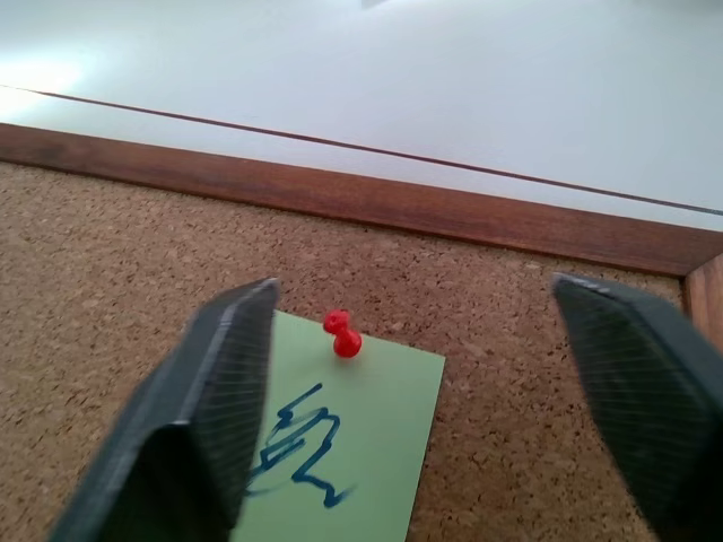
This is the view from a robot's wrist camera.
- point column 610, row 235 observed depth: 12.7 cm.
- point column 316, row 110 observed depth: 18.3 cm.
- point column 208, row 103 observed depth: 19.1 cm.
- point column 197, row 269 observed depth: 13.4 cm.
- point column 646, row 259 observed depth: 12.3 cm.
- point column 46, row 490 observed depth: 10.3 cm.
